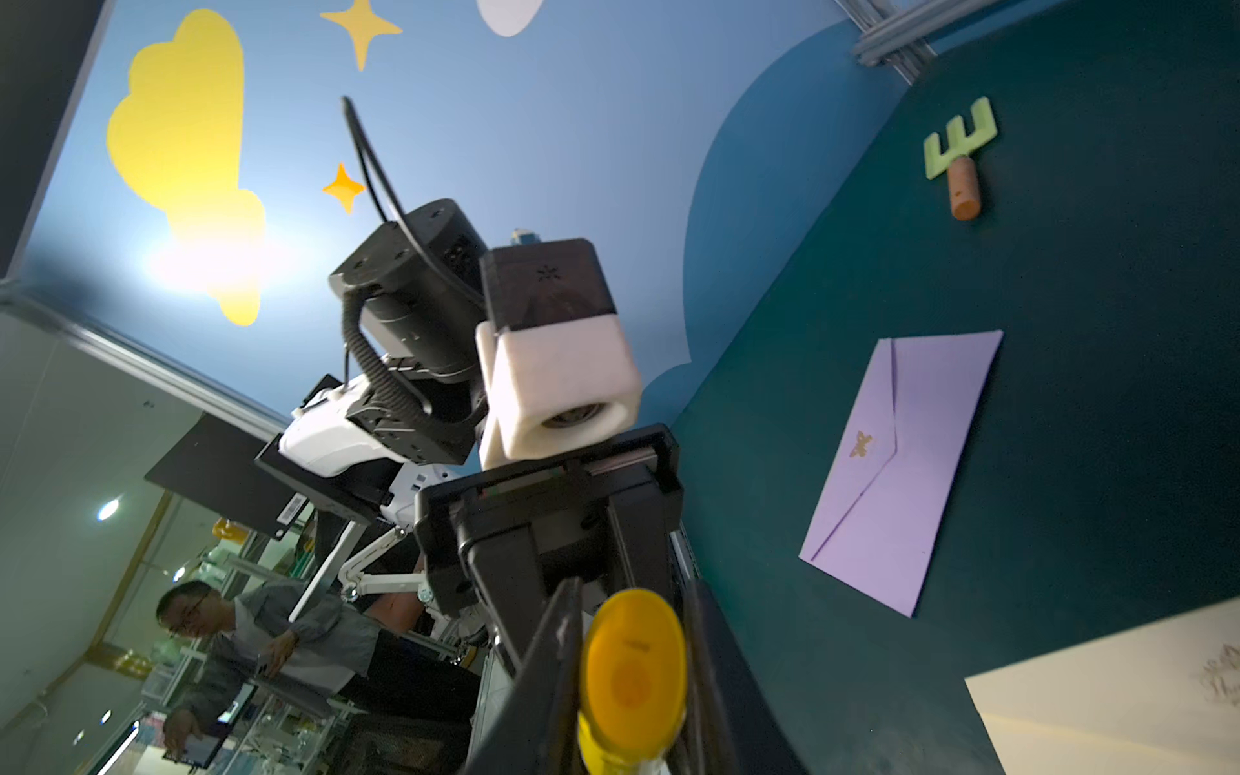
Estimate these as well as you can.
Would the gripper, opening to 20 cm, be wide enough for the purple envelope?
Yes
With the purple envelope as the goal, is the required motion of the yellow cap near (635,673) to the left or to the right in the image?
right
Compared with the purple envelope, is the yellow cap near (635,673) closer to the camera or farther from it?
closer
